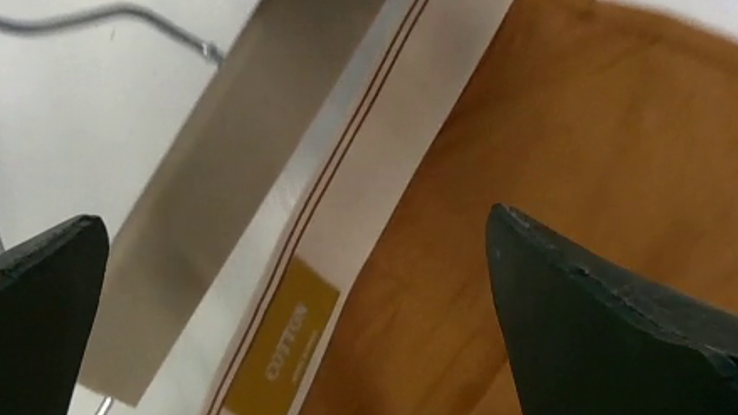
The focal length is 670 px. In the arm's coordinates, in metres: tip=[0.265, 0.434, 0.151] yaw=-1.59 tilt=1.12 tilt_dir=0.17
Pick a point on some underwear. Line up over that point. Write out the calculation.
Underwear: at (617, 202)
Spot straight below the gripper: (416, 245)
Error right in the picture: about 0.072 m
Error up in the picture: about 0.011 m
Picture right, in the arm's axes = (cos(yaw), sin(yaw)) = (cos(-1.59), sin(-1.59)) = (-0.019, -1.000)
Picture up, in the arm's axes = (-sin(yaw), cos(yaw)) = (1.000, -0.019)
Move = error right * picture right + error up * picture up = 0.072 * (-0.019, -1.000) + 0.011 * (1.000, -0.019) = (0.010, -0.072) m
New position = tip + move = (0.265, 0.434) + (0.010, -0.072) = (0.275, 0.362) m
Length of the move = sqrt(0.010^2 + (-0.072)^2) = 0.073 m
Lined up to begin with (within 0.02 m)? 0.073 >= 0.02, so no
